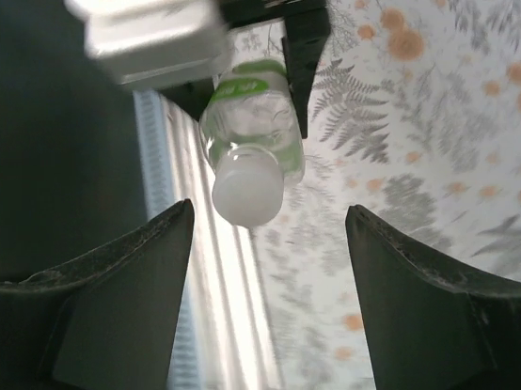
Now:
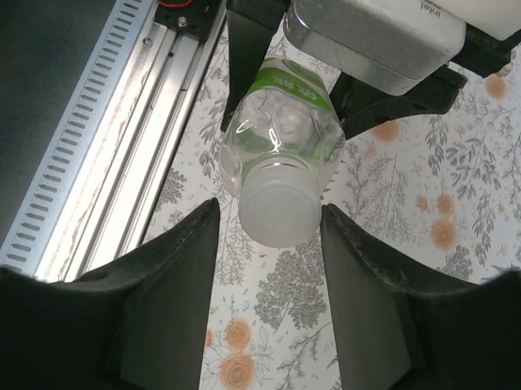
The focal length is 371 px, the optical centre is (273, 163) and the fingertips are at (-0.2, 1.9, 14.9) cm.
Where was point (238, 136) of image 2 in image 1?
[210, 155]
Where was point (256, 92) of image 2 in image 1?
[203, 119]
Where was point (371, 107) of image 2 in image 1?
[294, 64]
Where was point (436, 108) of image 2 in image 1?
[321, 34]
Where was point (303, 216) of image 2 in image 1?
[265, 193]
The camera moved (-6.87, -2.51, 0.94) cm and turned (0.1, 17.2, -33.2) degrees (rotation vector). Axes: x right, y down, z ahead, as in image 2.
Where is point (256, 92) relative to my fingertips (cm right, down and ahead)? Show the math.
In image 1: (203, 119)
Lens distortion: small
Without the rotation = (203, 119) rotated by (-0.1, -17.2, 33.2) degrees = (125, 48)
Shift in x = 125 - 256 = -131 px
Pixels from centre = 125 - 273 = -148 px
Depth = (focal length * move right - pixels from centre * move ahead) / shift = (371 * (-6.87) - (-148) * 0.94) / (-131) = (-2548.77 - (-139.12)) / (-131) = -2409.65 / (-131) = 18.4 cm
Right of the camera = (x - centre x) * depth / focal length = (256 - 273) * 18.4 / 371 = -0.8 cm
Down from the camera = (y - centre y) * depth / focal length = (92 - 163) * 18.4 / 371 = -3.5 cm
Offset = (right, down, depth) - fingertips = (-0.8, -3.5, 18.4) - (-0.2, 1.9, 14.9) = (-0.6, -5.4, 3.5) cm
Between the fingers? no
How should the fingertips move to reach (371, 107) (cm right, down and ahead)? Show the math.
In image 1: (294, 64)
Lens distortion: small
Without the rotation = (294, 64) rotated by (-0.1, -17.2, 33.2) degrees = (239, 60)
Shift in x = 239 - 371 = -132 px
Pixels from centre = 239 - 273 = -34 px
Depth = (focal length * move right - pixels from centre * move ahead) / shift = (371 * (-6.87) - (-34) * 0.94) / (-132) = (-2548.77 - (-31.96)) / (-132) = -2516.81 / (-132) = 19.1 cm
Right of the camera = (x - centre x) * depth / focal length = (371 - 273) * 19.1 / 371 = 5.0 cm
Down from the camera = (y - centre y) * depth / focal length = (107 - 163) * 19.1 / 371 = -2.9 cm
Offset = (right, down, depth) - fingertips = (5.0, -2.9, 19.1) - (-0.2, 1.9, 14.9) = (5.2, -4.8, 4.2) cm
Between the fingers? no
